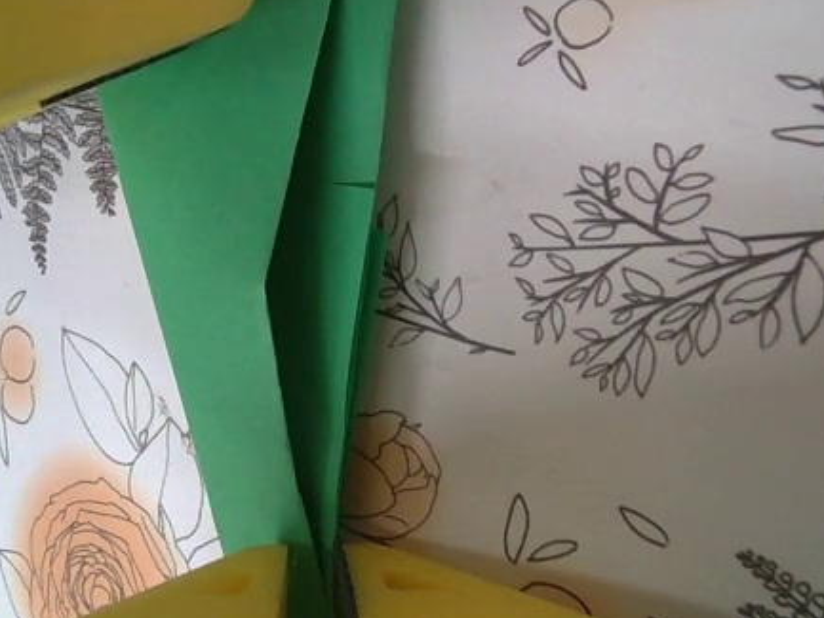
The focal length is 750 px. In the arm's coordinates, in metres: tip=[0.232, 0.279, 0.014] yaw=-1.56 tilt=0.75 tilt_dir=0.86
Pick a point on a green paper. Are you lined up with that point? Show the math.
Green paper: pixel (202, 124)
Spot straight below the gripper: (317, 577)
Error right in the image ≈ -0.010 m
Error up in the image ≈ 0.057 m
Image right, in the arm's axes = (cos(yaw), sin(yaw)) = (cos(-1.56), sin(-1.56)) = (0.011, -1.000)
Image up, in the arm's axes = (-sin(yaw), cos(yaw)) = (1.000, 0.011)
Move = error right * image right + error up * image up = -0.010 * (0.011, -1.000) + 0.057 * (1.000, 0.011) = (0.057, 0.011) m
Target = tip + move = (0.232, 0.279) + (0.057, 0.011) = (0.289, 0.290) m
Length of the move = sqrt(0.057^2 + 0.011^2) = 0.058 m
Lined up (within 0.02 m)? 0.058 >= 0.02, so no
